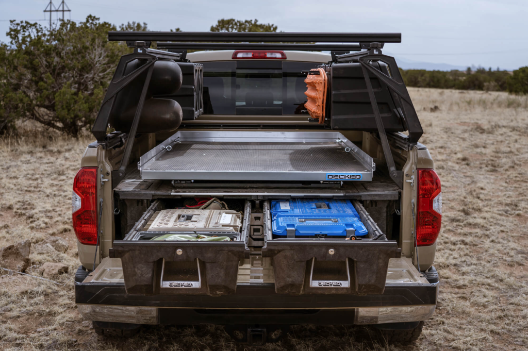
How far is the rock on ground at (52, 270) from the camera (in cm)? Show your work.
Opposite edges: (39, 270), (67, 271)
Actual span ≈ 28.4 cm
Span in the image = √((67 − 39)² + (271 − 270)²) = 28 px
Focal length ≈ 480 px
Depth = focal length × actual span / span in the image = 480 × 28.4 / 28 = 486.9 cm
